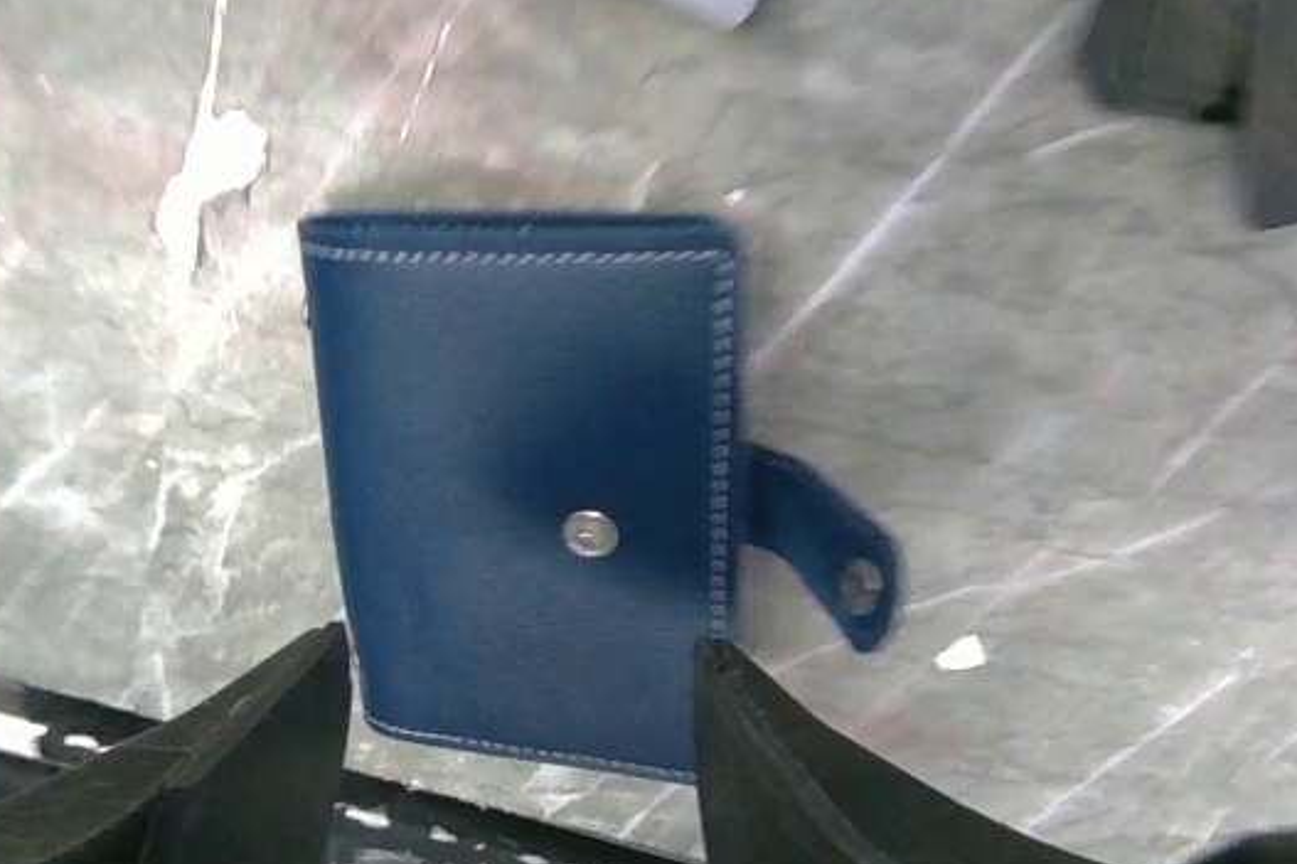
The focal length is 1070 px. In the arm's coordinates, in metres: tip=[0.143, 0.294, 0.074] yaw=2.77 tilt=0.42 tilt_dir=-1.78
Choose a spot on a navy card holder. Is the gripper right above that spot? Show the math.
Navy card holder: pixel (554, 488)
Spot straight below the gripper: (544, 511)
Error right in the picture ≈ 0.002 m
Error up in the picture ≈ 0.004 m
Picture right, in the arm's axes = (cos(yaw), sin(yaw)) = (cos(2.77), sin(2.77)) = (-0.932, 0.363)
Picture up, in the arm's axes = (-sin(yaw), cos(yaw)) = (-0.363, -0.932)
Move = error right * picture right + error up * picture up = 0.002 * (-0.932, 0.363) + 0.004 * (-0.363, -0.932) = (-0.003, -0.003) m
Goal = tip + move = (0.143, 0.294) + (-0.003, -0.003) = (0.140, 0.291) m
Length of the move = sqrt((-0.003)^2 + (-0.003)^2) = 0.004 m
Lined up (within 0.02 m)? 0.004 < 0.02, so yes
